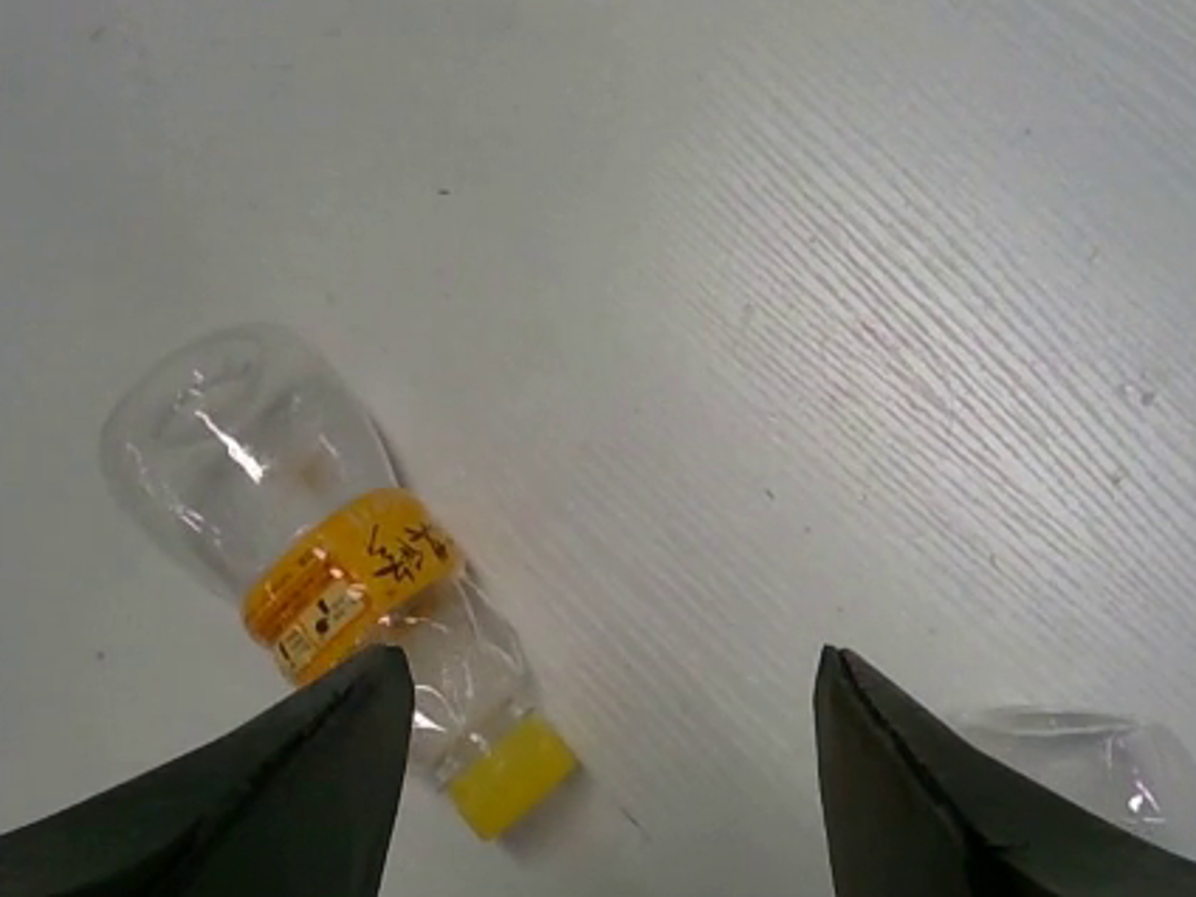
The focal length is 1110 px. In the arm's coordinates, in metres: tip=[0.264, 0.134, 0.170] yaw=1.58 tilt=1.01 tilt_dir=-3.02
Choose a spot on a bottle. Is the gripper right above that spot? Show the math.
Bottle: at (246, 461)
Where the gripper would land: (735, 672)
Offset right in the picture ≈ -0.148 m
Offset up in the picture ≈ 0.061 m
Picture right, in the arm's axes = (cos(yaw), sin(yaw)) = (cos(1.58), sin(1.58)) = (-0.009, 1.000)
Picture up, in the arm's axes = (-sin(yaw), cos(yaw)) = (-1.000, -0.009)
Move = offset right · picture right + offset up · picture up = -0.148 · (-0.009, 1.000) + 0.061 · (-1.000, -0.009) = (-0.060, -0.149) m
New position = tip + move = (0.264, 0.134) + (-0.060, -0.149) = (0.204, -0.015) m
Length of the move = √((-0.060)² + (-0.149)²) = 0.161 m
Lined up (within 0.02 m)? 0.161 ≥ 0.02, so no
